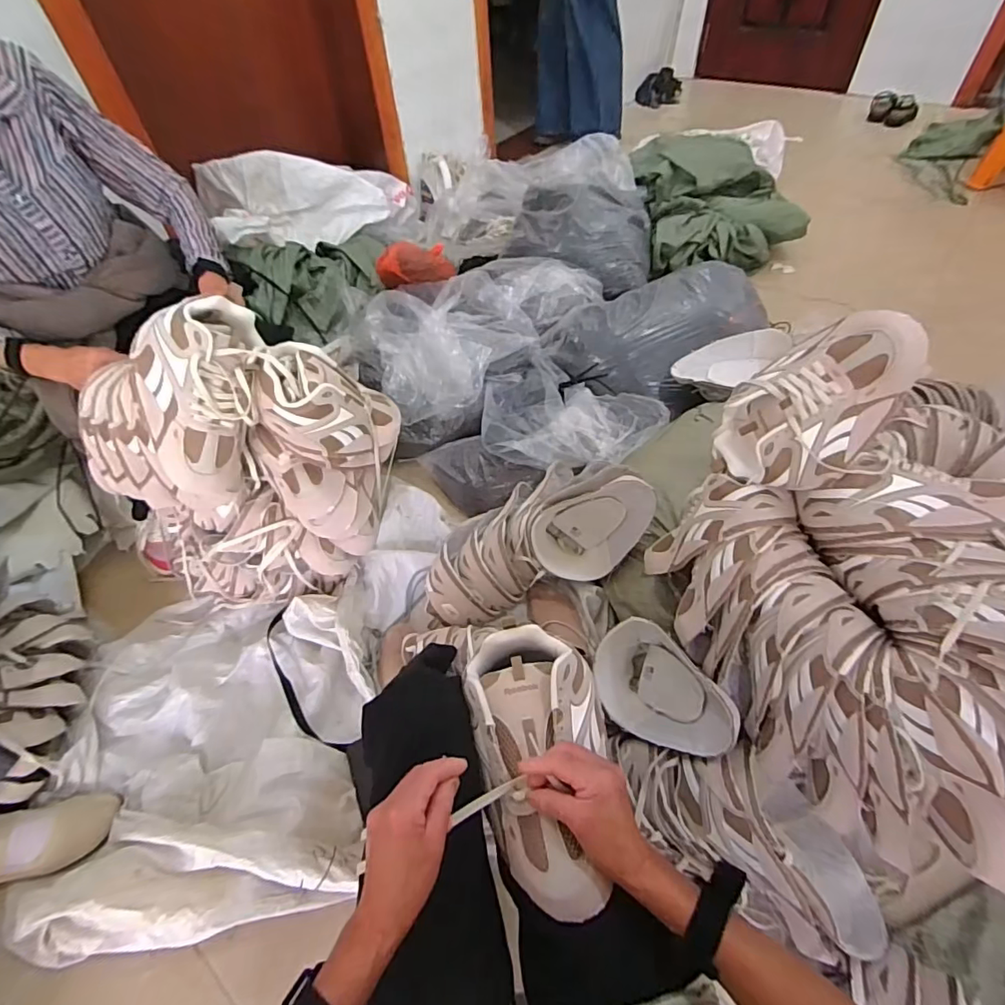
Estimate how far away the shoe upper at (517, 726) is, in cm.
48.7
